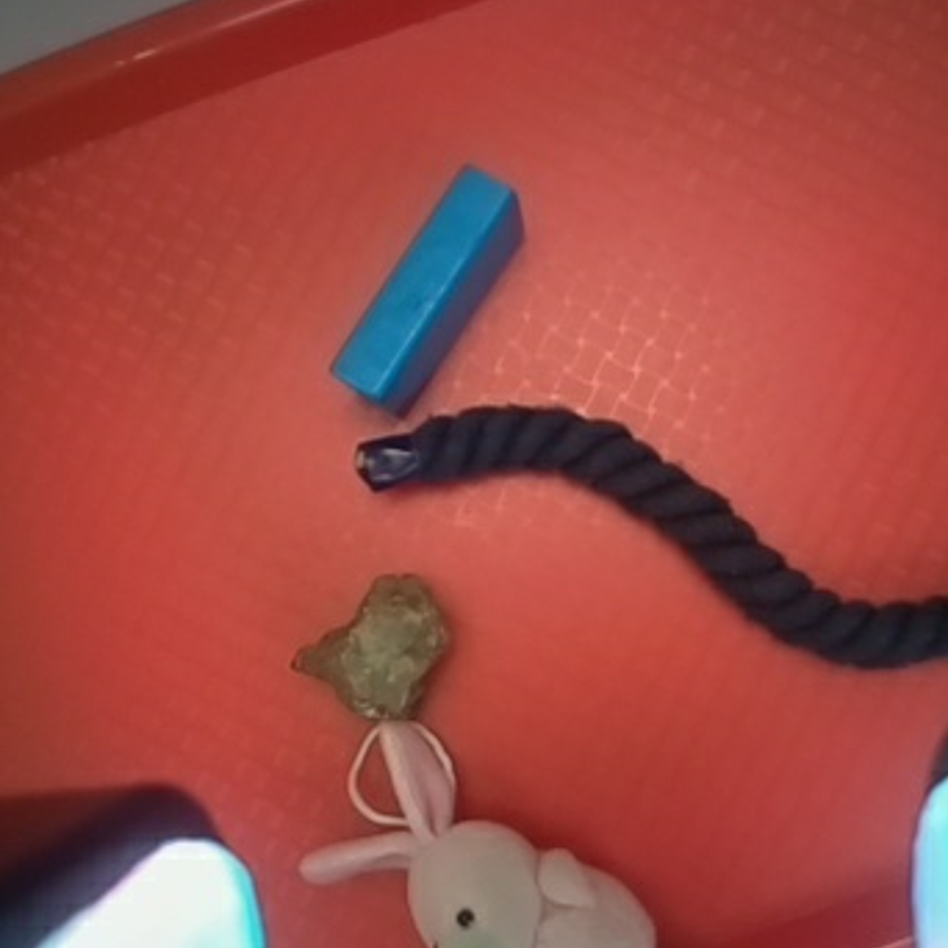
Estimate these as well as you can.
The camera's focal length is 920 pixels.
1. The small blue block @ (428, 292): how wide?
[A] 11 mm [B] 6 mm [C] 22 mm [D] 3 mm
C
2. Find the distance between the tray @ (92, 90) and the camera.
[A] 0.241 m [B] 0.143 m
A
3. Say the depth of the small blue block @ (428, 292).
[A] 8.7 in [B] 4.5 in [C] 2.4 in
A
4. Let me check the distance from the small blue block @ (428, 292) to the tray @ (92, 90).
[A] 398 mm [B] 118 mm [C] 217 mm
B
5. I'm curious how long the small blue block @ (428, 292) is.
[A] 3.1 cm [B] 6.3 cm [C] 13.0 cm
B
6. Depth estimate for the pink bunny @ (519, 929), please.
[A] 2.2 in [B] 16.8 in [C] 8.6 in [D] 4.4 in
C
